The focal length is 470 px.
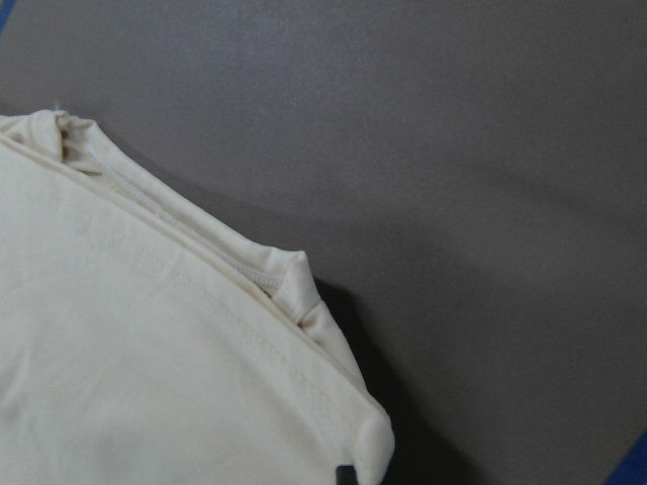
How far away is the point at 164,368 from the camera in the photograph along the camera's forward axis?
21.2 cm

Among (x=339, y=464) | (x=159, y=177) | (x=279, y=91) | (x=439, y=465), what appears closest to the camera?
(x=339, y=464)

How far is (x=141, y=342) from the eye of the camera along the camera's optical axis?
21.9cm

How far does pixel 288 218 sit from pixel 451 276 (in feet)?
0.255

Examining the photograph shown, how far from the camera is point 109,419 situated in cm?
21.9

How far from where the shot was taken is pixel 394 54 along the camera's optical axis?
20.5 cm

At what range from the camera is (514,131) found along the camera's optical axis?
0.613ft

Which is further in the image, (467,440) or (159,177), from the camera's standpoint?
(159,177)

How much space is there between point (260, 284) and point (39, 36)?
0.216 m

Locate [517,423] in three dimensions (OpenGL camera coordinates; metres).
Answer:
(0.074, -0.071, -0.181)

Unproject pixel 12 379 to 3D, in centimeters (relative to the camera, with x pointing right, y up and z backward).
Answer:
(-16.3, -7.2, -24.3)

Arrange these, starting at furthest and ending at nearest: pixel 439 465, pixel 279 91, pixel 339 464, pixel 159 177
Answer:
pixel 159 177 > pixel 279 91 > pixel 439 465 > pixel 339 464

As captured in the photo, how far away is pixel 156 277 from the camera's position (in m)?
0.220

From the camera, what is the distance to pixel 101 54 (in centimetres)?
26.3

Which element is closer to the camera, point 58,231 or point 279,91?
point 279,91

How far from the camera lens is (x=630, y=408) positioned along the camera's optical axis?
0.552 feet

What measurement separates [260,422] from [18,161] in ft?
0.664

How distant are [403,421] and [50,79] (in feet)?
0.890

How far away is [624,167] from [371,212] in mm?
97

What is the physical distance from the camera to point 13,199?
26.3 centimetres

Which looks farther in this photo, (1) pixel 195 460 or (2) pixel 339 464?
(1) pixel 195 460

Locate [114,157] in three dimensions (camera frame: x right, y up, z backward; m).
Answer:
(-0.111, 0.044, -0.247)

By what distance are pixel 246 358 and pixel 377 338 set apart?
0.056 meters
